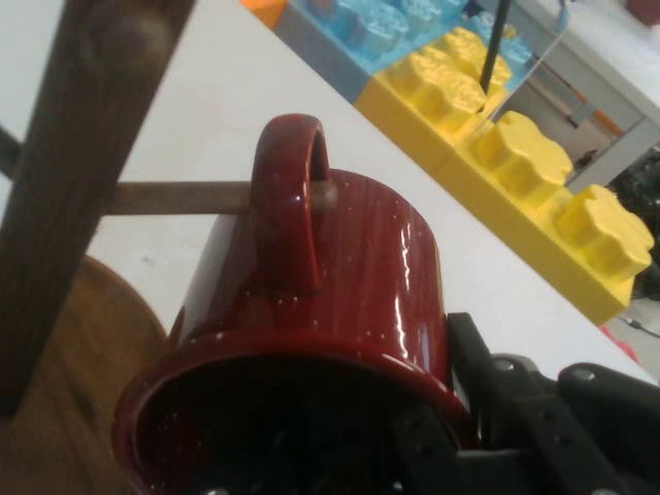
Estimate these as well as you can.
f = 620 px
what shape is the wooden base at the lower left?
It looks round, like a flat disc with a curved edge.
Tell me the distance from the viewpoint to the mug tree @ 83,164. Report lengths in centimetres. Answer in JSON.
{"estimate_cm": 15.2}
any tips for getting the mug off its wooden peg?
Grip the mug firmly and slide its handle along the peg toward the free end, without pulling the stand over.
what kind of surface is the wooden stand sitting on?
It's on a plain white tabletop.
